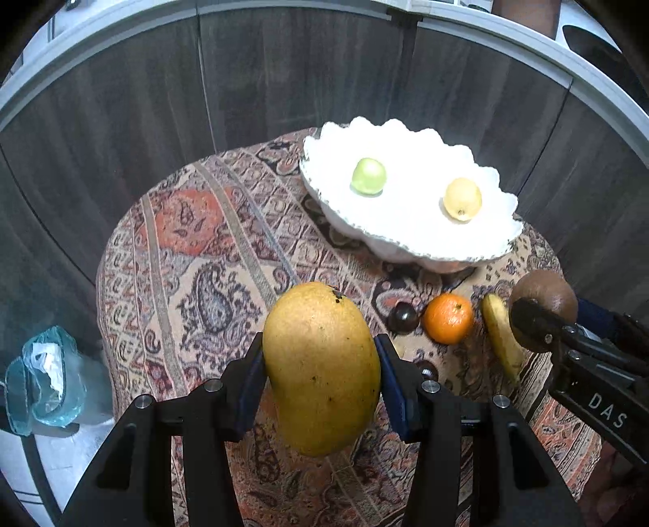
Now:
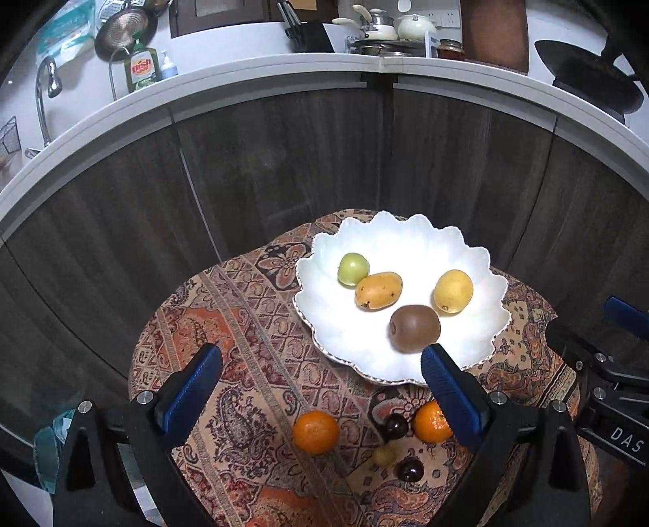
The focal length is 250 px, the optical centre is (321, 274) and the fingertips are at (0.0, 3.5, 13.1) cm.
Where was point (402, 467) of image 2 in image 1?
[414, 367]
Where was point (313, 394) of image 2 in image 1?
[309, 273]
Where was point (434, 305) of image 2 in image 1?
[444, 210]
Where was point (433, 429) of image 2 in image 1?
[447, 326]
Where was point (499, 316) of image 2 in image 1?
[510, 225]
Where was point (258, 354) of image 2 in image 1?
[250, 229]
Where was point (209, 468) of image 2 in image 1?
[172, 358]
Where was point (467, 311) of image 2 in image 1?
[475, 221]
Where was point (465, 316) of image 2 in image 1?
[473, 227]
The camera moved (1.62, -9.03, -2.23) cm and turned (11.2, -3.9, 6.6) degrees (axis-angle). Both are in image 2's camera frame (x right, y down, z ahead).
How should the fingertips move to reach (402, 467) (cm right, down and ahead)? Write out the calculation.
In image 1: (414, 367)
Lens distortion: too large to triangulate
Estimated depth ≈ 17.9 cm
Right of the camera ≈ 7.8 cm
Down from the camera ≈ 18.7 cm
From the fingertips = (right, down, depth) - fingertips = (7.8, 18.7, 17.9) - (0.0, 3.5, 13.1) = (7.8, 15.2, 4.8) cm
Between the fingers? no
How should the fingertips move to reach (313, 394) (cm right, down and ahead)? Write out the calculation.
In image 1: (309, 273)
Lens distortion: too large to triangulate
Estimated depth ≈ 26.3 cm
Right of the camera ≈ -0.9 cm
Down from the camera ≈ 13.7 cm
From the fingertips = (right, down, depth) - fingertips = (-0.9, 13.7, 26.3) - (0.0, 3.5, 13.1) = (-0.9, 10.2, 13.2) cm
Between the fingers? no
